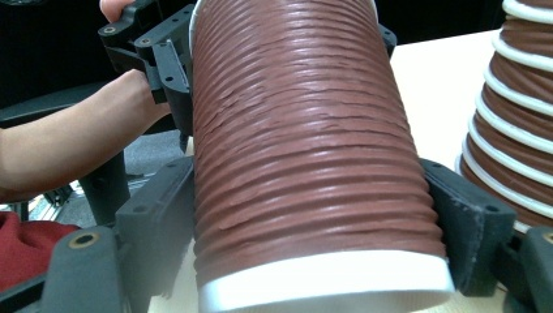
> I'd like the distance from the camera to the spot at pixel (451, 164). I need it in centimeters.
23.2 cm.
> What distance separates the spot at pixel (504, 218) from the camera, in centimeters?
6.1 cm.
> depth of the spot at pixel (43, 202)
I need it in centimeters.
97.3 cm.
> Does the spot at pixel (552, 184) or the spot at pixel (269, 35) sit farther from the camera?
The spot at pixel (552, 184).
